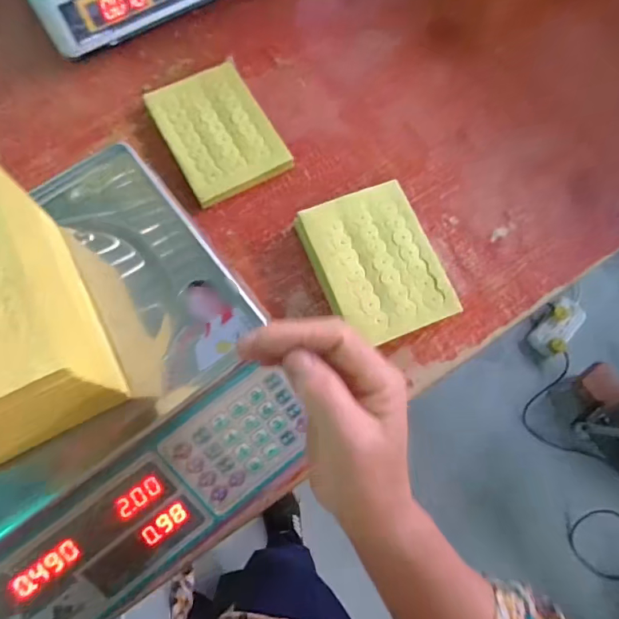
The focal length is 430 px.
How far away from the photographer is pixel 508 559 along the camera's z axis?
1286 mm

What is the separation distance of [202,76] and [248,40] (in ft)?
0.273

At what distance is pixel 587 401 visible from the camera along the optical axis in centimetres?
114.8

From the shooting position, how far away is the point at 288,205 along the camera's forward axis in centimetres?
48.6

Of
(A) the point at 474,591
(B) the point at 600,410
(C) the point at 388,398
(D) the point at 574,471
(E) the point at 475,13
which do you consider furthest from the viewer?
(D) the point at 574,471

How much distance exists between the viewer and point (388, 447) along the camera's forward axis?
9.00 inches

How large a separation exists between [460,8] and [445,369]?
0.480 m

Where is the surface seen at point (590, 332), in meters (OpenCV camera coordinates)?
(0.865, 0.071, 1.314)

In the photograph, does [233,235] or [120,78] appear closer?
[233,235]

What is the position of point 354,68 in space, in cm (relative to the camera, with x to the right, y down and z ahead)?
(5.8, -30.6, 54.2)

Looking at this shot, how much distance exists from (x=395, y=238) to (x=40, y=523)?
39.2 centimetres

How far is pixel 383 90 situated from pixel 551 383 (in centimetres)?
113.0

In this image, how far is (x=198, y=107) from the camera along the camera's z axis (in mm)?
498

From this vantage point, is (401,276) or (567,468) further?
(567,468)

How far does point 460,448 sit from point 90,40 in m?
1.399

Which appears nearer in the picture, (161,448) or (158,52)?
(161,448)

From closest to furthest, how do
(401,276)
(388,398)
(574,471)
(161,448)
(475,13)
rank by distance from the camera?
1. (388,398)
2. (161,448)
3. (401,276)
4. (475,13)
5. (574,471)

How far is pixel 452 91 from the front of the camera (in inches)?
20.95

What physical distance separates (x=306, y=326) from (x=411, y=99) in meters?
0.422

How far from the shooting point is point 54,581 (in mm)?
325

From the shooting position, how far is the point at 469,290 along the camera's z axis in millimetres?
460

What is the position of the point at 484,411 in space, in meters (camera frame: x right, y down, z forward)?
(0.565, 0.330, 1.379)

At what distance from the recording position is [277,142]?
19.30 inches
